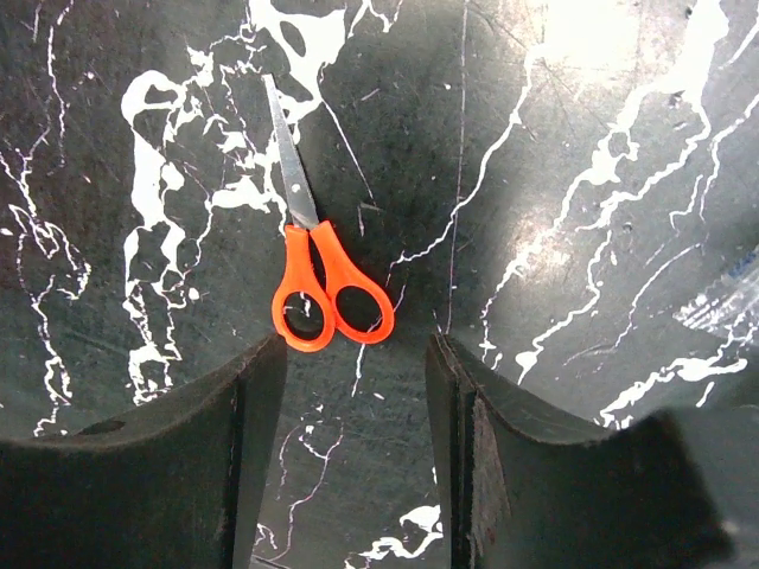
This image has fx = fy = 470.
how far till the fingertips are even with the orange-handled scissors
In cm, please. 2
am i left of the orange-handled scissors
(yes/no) No
